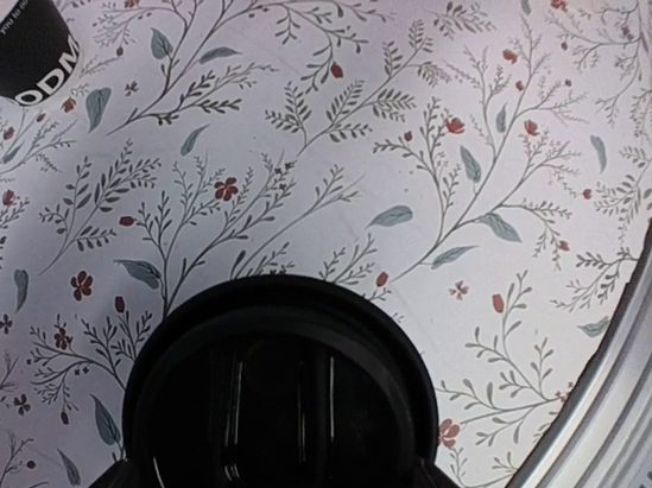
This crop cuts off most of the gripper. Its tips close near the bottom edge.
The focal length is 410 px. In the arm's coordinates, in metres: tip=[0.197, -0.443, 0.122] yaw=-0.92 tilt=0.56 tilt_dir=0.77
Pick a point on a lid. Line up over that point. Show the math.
Lid: at (279, 418)
Spot straight below the gripper: (275, 475)
Error right in the image ≈ 0.001 m
Error up in the image ≈ 0.017 m
Image right, in the arm's axes = (cos(yaw), sin(yaw)) = (cos(-0.92), sin(-0.92)) = (0.606, -0.796)
Image up, in the arm's axes = (-sin(yaw), cos(yaw)) = (0.796, 0.606)
Move = error right × image right + error up × image up = 0.001 × (0.606, -0.796) + 0.017 × (0.796, 0.606) = (0.014, 0.010) m
New position = tip + move = (0.197, -0.443) + (0.014, 0.010) = (0.211, -0.433) m
Length of the move = √(0.014² + 0.010²) = 0.017 m
Lined up before the move (within 0.02 m)? 0.017 < 0.02, so yes
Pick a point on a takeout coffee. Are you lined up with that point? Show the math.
Takeout coffee: at (12, 46)
Spot straight below the gripper: (275, 475)
Error right in the image ≈ -0.150 m
Error up in the image ≈ 0.192 m
Image right, in the arm's axes = (cos(yaw), sin(yaw)) = (cos(-0.92), sin(-0.92)) = (0.606, -0.796)
Image up, in the arm's axes = (-sin(yaw), cos(yaw)) = (0.796, 0.606)
Move = error right × image right + error up × image up = -0.150 × (0.606, -0.796) + 0.192 × (0.796, 0.606) = (0.062, 0.236) m
New position = tip + move = (0.197, -0.443) + (0.062, 0.236) = (0.259, -0.207) m
Length of the move = √(0.062² + 0.236²) = 0.244 m
Lined up (within 0.02 m)? 0.244 ≥ 0.02, so no
